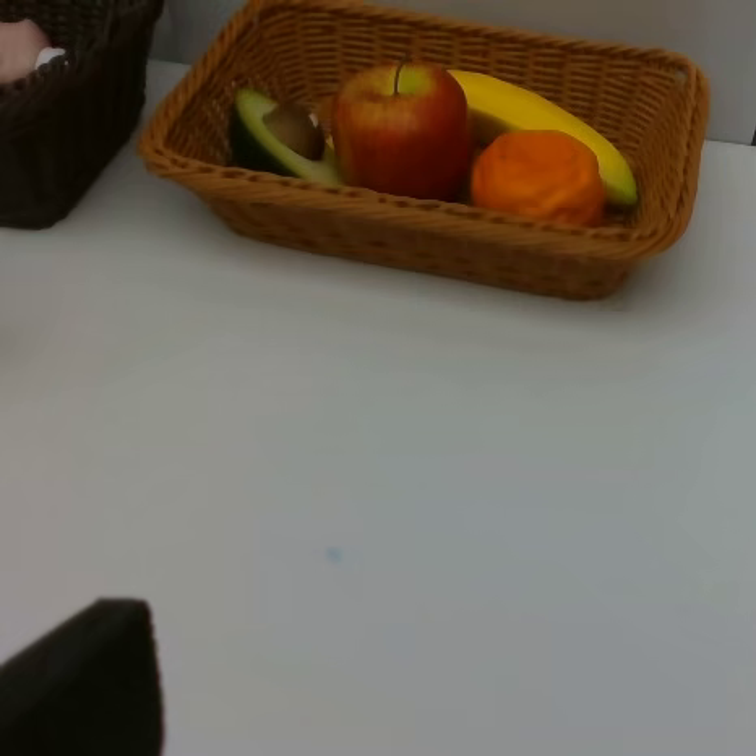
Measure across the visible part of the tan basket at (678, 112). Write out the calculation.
Physical size ≈ 29.6 cm
Edges: (162, 100), (697, 188)
Size in pixels = sqrt((697 - 162)^2 + (188 - 100)^2) = 542 px
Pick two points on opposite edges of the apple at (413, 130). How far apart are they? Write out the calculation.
Physical size ≈ 7.9 cm
Edges: (328, 122), (470, 136)
Size in pixels = sqrt((470 - 328)^2 + (136 - 122)^2) = 143 px
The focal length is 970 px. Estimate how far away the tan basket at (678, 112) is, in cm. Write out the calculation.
Distance from the camera = focal length * physical size / size in pixels = 970 * 29.6 / 542 = 53.0 cm
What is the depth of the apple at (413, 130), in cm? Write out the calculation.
Distance from the camera = focal length * physical size / size in pixels = 970 * 7.9 / 143 = 53.6 cm
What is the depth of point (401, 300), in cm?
55.3
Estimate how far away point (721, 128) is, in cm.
67.1
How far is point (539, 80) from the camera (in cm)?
62.4
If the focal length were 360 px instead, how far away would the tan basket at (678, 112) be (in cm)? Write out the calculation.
Distance from the camera = focal length * physical size / size in pixels = 360 * 29.6 / 542 = 19.7 cm
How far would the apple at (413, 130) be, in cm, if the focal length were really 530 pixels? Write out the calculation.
Distance from the camera = focal length * physical size / size in pixels = 530 * 7.9 / 143 = 29.3 cm
